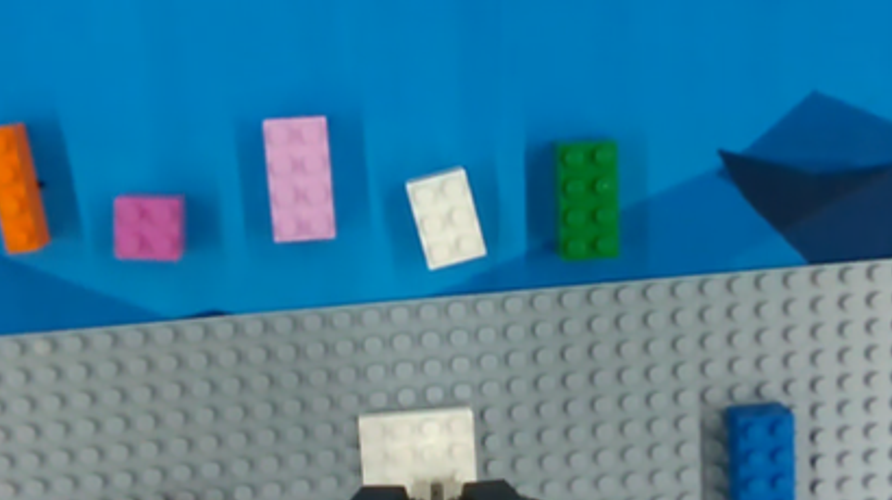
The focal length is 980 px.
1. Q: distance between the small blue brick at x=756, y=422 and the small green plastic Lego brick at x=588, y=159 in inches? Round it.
about 3 inches
